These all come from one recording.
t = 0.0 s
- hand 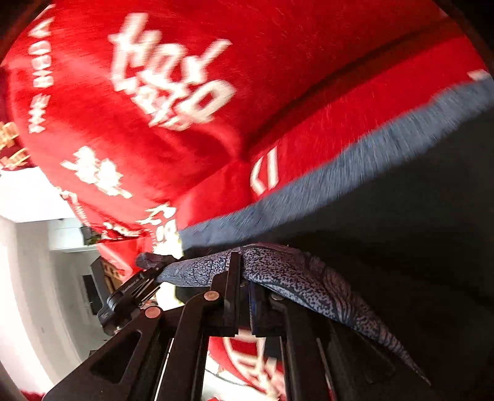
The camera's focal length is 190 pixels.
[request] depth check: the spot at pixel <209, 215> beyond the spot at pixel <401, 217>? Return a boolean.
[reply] true
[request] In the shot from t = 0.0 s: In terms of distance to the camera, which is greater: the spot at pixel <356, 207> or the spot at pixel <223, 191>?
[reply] the spot at pixel <223, 191>
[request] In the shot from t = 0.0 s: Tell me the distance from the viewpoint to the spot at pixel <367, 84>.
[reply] 110 mm
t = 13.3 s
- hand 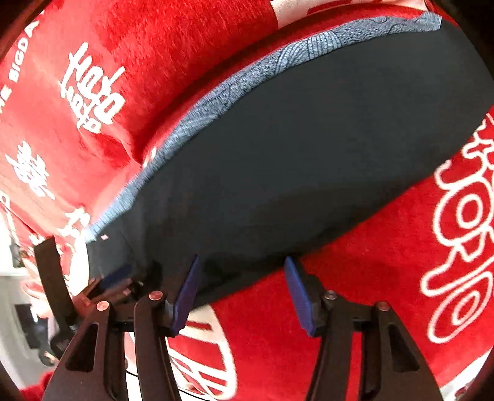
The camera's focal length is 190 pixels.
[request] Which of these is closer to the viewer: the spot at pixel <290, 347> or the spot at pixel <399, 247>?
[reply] the spot at pixel <399, 247>
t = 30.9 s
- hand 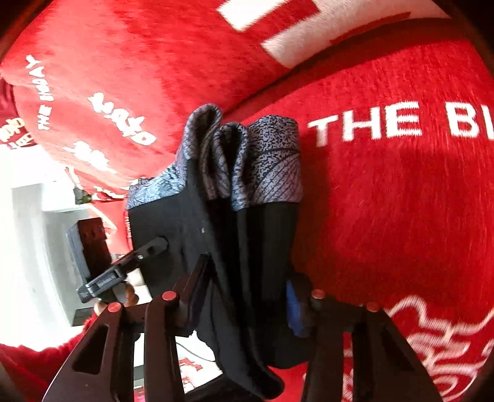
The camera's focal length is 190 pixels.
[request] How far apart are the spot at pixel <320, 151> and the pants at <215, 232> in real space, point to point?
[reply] 102 mm
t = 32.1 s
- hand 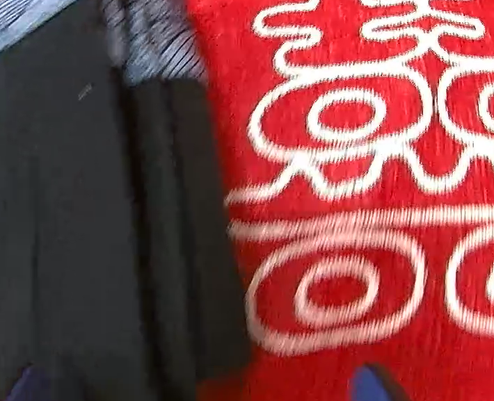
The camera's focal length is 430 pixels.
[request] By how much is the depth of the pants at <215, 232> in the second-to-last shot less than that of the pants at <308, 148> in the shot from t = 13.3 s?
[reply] 30 mm
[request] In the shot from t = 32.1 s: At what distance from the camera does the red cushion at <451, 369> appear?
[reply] 165 mm
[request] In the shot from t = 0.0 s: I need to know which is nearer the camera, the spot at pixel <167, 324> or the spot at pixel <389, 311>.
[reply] the spot at pixel <167, 324>
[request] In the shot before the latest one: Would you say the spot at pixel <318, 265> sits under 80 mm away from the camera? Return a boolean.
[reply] false
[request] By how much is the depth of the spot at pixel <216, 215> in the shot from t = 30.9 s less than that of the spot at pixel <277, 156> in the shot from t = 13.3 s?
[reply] 38 mm
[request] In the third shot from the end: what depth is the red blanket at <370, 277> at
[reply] 108 mm
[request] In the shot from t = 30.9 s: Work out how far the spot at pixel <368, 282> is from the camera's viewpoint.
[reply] 108 mm
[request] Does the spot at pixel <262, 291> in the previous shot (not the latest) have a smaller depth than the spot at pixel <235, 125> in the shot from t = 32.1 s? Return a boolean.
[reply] true
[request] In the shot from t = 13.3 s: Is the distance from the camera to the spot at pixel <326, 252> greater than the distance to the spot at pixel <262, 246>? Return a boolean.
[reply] false
